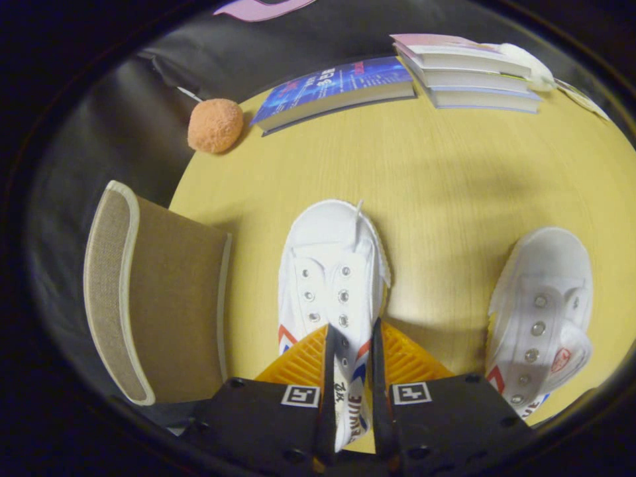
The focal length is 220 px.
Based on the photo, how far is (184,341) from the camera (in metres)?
0.194

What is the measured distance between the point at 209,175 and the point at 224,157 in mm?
44

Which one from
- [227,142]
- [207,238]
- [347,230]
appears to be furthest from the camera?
[227,142]

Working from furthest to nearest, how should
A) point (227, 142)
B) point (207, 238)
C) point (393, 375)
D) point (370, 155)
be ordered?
1. point (227, 142)
2. point (207, 238)
3. point (370, 155)
4. point (393, 375)

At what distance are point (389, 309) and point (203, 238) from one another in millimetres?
221

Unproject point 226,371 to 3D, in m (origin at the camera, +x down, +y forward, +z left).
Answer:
(0.206, 0.228, 0.139)

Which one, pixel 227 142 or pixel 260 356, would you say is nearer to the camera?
pixel 260 356

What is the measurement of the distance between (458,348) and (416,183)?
15.3 cm

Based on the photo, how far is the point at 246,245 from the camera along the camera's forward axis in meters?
0.239

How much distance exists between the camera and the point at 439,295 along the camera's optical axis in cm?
13.1

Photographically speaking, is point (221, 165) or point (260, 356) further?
point (221, 165)

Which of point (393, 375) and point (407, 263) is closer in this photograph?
point (393, 375)

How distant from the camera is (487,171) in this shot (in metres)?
0.127

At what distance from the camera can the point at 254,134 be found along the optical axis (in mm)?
296

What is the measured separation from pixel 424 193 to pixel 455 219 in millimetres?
34

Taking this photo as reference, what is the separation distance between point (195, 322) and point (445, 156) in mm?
327

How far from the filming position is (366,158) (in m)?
0.186

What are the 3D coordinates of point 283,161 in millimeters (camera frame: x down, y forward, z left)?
(-102, 239, 43)

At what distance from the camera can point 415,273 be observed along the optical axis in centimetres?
14.3

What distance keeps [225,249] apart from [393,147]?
0.230 meters

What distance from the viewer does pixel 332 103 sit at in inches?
8.79

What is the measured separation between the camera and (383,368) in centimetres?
8.1

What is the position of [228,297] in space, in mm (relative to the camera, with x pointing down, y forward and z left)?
(80, 241, 111)
